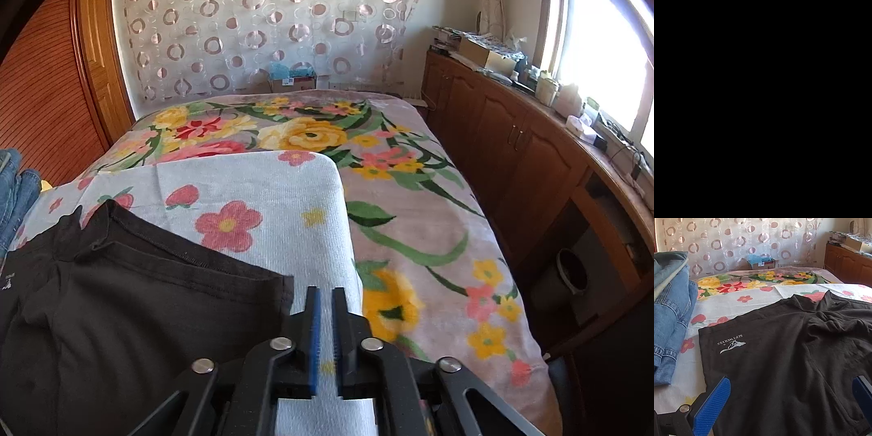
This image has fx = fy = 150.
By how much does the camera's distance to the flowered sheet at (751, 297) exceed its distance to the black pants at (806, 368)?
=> about 0.171 meters
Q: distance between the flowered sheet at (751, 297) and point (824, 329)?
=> about 0.191 meters
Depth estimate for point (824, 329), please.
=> about 0.208 meters
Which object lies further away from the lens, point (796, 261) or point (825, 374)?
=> point (796, 261)
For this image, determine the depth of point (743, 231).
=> about 1.607 meters
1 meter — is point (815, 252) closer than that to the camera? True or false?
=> false
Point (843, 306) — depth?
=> about 0.279 meters
